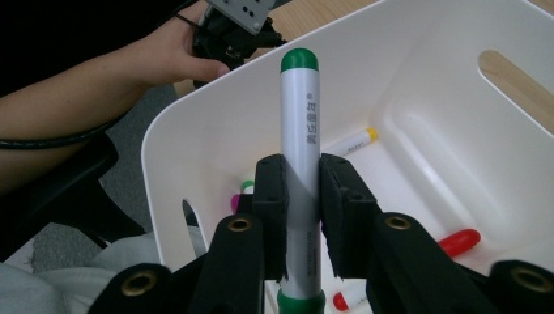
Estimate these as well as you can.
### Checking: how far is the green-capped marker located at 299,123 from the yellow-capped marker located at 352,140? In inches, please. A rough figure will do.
8 inches.

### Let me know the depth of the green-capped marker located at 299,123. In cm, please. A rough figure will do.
10 centimetres.

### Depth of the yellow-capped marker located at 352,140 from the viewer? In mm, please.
294 millimetres.

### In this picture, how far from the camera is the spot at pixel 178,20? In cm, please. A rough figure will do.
28 centimetres.

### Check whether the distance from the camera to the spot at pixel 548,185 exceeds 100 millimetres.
Yep.

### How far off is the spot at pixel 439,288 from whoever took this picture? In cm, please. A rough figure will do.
5 centimetres.

